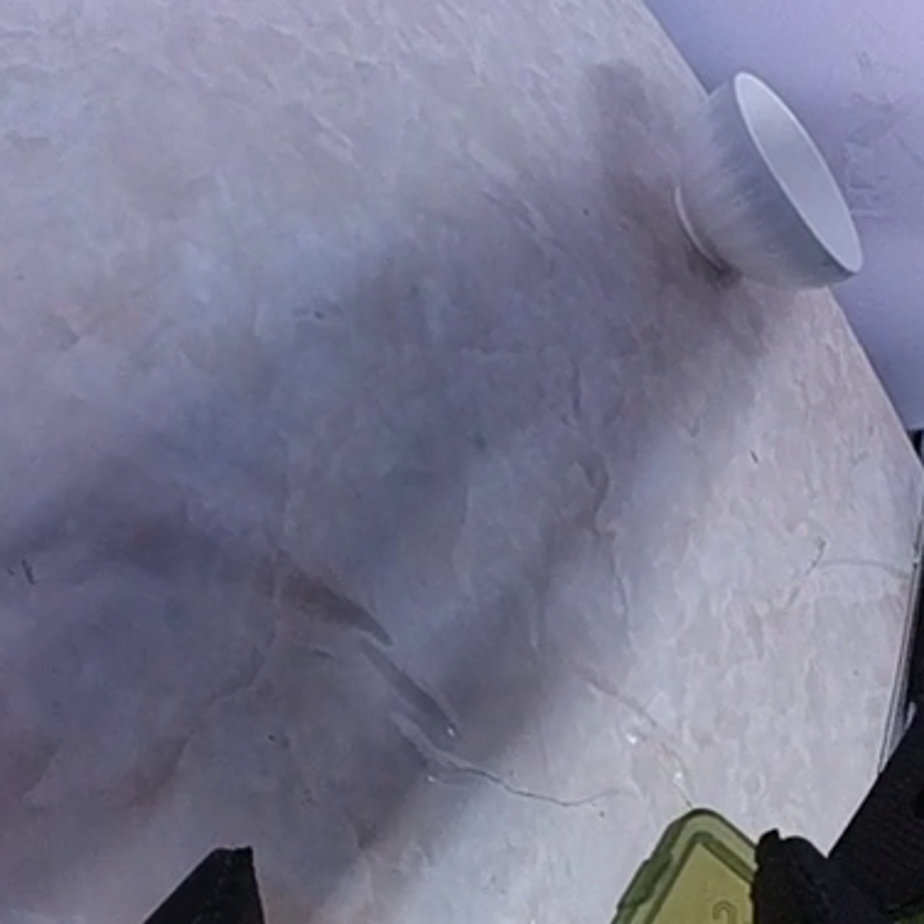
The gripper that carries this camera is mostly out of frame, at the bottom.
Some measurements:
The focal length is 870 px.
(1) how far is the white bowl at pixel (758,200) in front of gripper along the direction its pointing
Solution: 12.8 inches.
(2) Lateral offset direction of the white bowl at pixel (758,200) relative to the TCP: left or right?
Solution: Right.
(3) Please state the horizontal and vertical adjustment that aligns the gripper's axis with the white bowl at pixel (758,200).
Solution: Right 4.7 inches, then up 1.1 inches.
